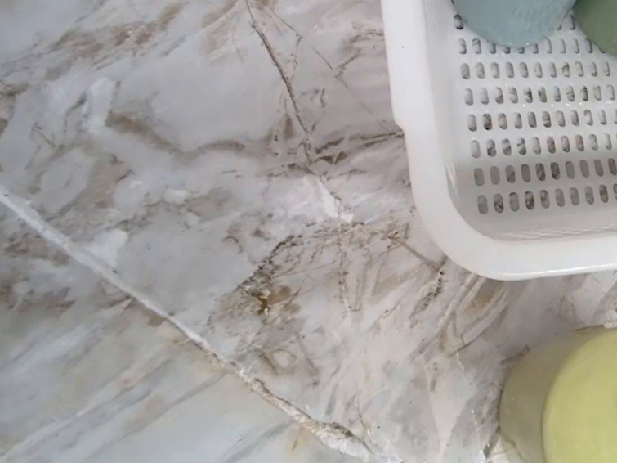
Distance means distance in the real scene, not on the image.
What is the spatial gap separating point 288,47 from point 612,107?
19.9 cm

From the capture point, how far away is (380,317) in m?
0.298

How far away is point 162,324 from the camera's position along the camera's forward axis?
1.018 feet

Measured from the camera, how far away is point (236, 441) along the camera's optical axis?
29.5cm

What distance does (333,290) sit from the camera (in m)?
0.303

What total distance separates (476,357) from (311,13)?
0.689 ft

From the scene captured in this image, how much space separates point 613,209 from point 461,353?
0.120 metres

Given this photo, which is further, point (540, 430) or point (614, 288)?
point (614, 288)

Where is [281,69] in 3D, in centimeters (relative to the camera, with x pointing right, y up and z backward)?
(-1.2, 8.6, -33.1)

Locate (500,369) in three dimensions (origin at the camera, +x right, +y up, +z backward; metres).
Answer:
(0.103, -0.071, -0.286)

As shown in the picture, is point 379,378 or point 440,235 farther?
point 379,378

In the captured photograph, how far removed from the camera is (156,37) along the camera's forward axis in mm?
341

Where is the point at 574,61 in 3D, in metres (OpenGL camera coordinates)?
(0.164, 0.100, -0.311)

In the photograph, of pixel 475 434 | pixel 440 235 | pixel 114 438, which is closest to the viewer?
pixel 440 235

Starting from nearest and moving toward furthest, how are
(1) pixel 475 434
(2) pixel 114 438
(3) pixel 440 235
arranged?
(3) pixel 440 235, (1) pixel 475 434, (2) pixel 114 438

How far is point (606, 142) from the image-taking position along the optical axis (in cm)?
30.1

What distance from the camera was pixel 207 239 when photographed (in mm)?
316

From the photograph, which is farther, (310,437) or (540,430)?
(310,437)

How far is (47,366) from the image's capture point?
0.312m

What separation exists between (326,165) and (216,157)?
0.187 feet

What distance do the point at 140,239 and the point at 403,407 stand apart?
0.155 metres

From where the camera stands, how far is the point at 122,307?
31.4cm
